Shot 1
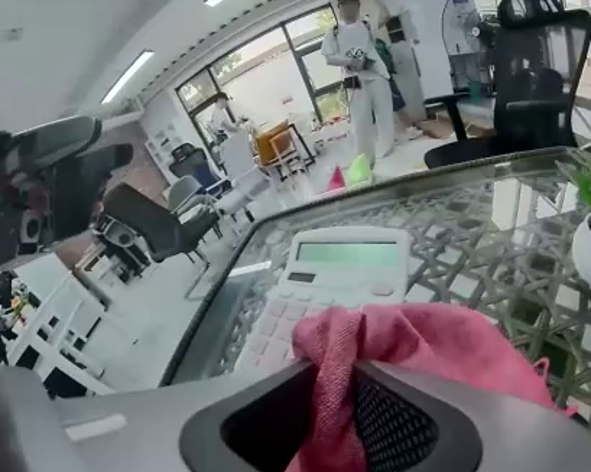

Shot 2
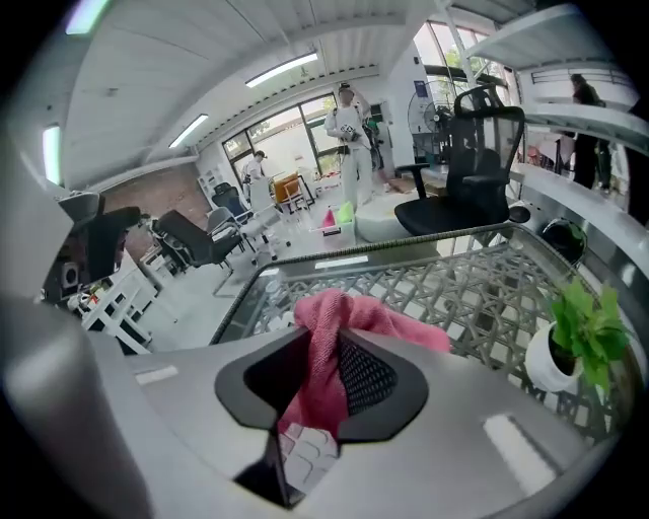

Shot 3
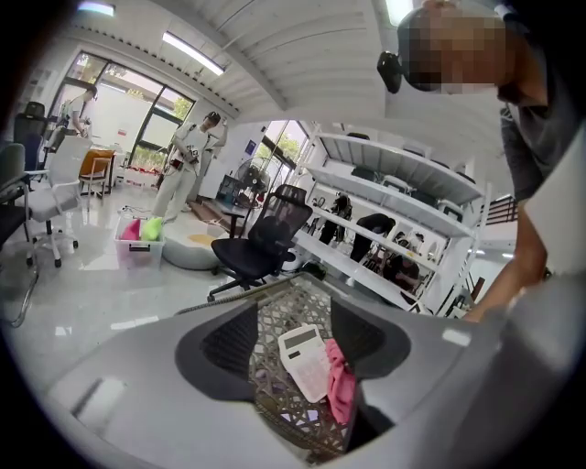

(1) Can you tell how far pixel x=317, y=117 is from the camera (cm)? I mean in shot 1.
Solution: ~394.7 cm
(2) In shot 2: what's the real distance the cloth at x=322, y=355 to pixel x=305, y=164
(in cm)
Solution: ~438.0 cm
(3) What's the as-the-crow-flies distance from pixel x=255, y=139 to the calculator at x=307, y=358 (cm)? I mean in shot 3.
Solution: ~523.9 cm
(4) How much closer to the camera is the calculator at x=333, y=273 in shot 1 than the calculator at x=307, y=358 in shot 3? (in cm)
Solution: 5.1 cm
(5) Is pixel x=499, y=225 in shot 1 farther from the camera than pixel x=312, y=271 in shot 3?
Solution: no
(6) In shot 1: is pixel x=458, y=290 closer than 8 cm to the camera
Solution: no
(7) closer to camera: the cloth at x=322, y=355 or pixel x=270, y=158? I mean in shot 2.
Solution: the cloth at x=322, y=355
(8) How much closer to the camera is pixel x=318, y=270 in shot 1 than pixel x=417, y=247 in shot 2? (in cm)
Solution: 6.7 cm
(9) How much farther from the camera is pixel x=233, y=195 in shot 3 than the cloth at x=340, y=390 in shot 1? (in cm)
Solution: 405.3 cm
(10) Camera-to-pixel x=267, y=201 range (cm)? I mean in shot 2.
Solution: ~164.7 cm
